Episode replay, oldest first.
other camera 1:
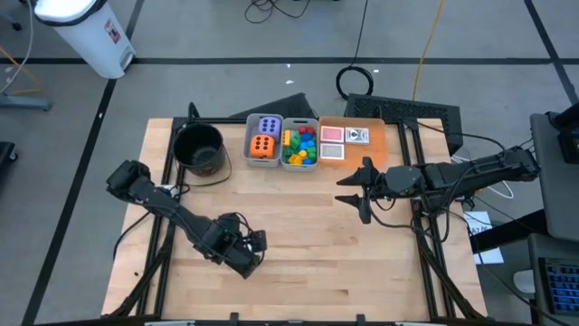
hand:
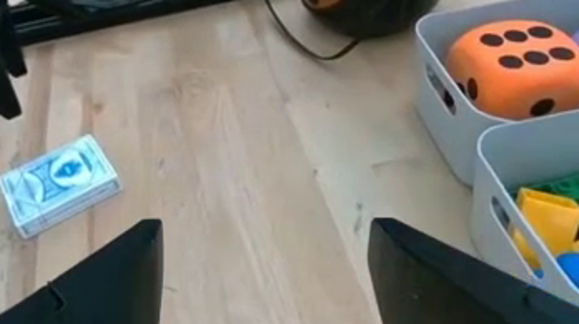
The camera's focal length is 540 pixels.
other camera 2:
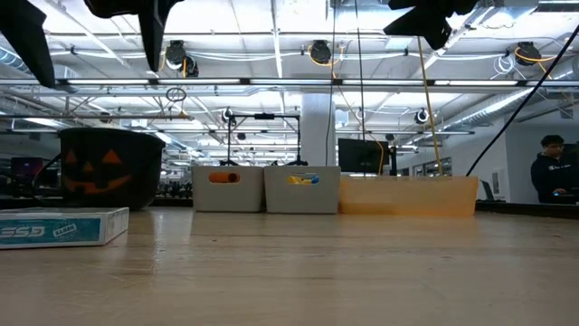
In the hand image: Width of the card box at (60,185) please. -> 4 inches
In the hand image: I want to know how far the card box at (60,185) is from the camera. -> 18 inches
